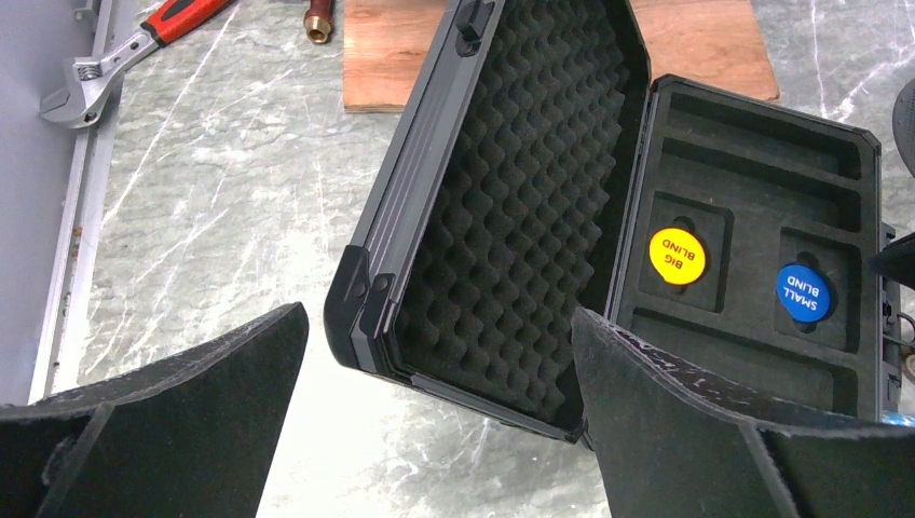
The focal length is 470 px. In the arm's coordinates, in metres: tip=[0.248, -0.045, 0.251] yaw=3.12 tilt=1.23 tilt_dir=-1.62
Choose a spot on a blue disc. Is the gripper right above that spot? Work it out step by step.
Blue disc: pixel (802, 288)
Going straight down, the gripper lands at: (430, 355)
Error right in the picture: about 0.306 m
Error up in the picture: about 0.078 m
Picture right, in the arm's axes = (cos(yaw), sin(yaw)) = (cos(3.12), sin(3.12)) = (-1.000, 0.022)
Picture up, in the arm's axes = (-sin(yaw), cos(yaw)) = (-0.022, -1.000)
Move = error right * picture right + error up * picture up = 0.306 * (-1.000, 0.022) + 0.078 * (-0.022, -1.000) = (-0.308, -0.071) m
Target = tip + move = (0.248, -0.045) + (-0.308, -0.071) = (-0.060, -0.116) m
Length of the move = sqrt((-0.308)^2 + (-0.071)^2) = 0.316 m
Lined up (within 0.02 m)? 0.316 >= 0.02, so no
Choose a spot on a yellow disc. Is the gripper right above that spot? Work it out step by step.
Yellow disc: pixel (674, 248)
Going straight down, the gripper lands at: (430, 355)
Error right in the picture: about 0.202 m
Error up in the picture: about 0.108 m
Picture right, in the arm's axes = (cos(yaw), sin(yaw)) = (cos(3.12), sin(3.12)) = (-1.000, 0.022)
Picture up, in the arm's axes = (-sin(yaw), cos(yaw)) = (-0.022, -1.000)
Move = error right * picture right + error up * picture up = 0.202 * (-1.000, 0.022) + 0.108 * (-0.022, -1.000) = (-0.204, -0.104) m
Target = tip + move = (0.248, -0.045) + (-0.204, -0.104) = (0.044, -0.149) m
Length of the move = sqrt((-0.204)^2 + (-0.104)^2) = 0.229 m
Lined up (within 0.02 m)? 0.229 >= 0.02, so no
